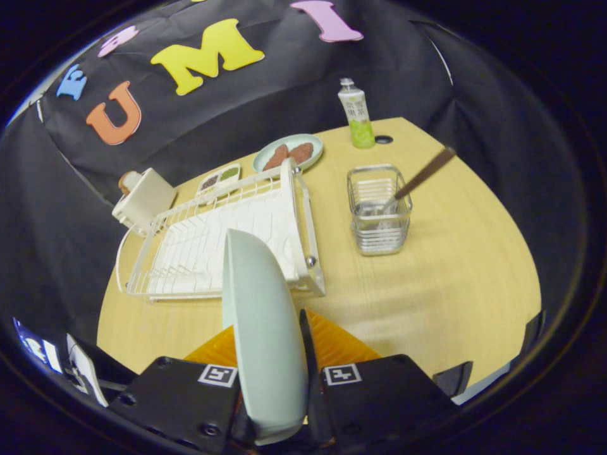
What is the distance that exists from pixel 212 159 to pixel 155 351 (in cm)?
76.9

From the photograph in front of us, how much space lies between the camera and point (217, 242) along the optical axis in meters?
0.38

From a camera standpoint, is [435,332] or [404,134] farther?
[404,134]

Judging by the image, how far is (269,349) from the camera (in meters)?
0.07

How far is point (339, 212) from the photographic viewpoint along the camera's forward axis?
347mm

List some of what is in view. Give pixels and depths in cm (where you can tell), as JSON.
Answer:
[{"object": "wooden table", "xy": [443, 304], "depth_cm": 18.4}, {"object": "wire basket", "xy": [379, 212]}, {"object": "white wire dish rack", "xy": [198, 244]}, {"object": "pale green plate", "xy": [262, 328], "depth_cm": 7.7}, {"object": "spoon", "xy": [417, 181], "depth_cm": 19.0}]

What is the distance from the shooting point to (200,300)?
0.31 metres

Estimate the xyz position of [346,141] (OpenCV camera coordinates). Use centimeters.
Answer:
(12.9, -28.5, 53.6)

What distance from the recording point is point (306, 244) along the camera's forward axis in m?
0.31

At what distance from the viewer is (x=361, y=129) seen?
1.386 feet

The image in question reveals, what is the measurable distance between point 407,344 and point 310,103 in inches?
30.70

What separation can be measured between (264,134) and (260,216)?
470 mm

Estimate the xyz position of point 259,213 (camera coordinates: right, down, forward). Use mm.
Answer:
(-87, -33, 398)

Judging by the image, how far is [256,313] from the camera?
3.23 inches

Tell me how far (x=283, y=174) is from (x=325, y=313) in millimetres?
213

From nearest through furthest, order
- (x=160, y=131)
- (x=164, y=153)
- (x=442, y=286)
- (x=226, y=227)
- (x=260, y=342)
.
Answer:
(x=260, y=342) → (x=442, y=286) → (x=226, y=227) → (x=160, y=131) → (x=164, y=153)

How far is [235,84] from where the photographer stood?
0.49 metres

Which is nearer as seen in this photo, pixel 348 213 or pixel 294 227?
pixel 294 227
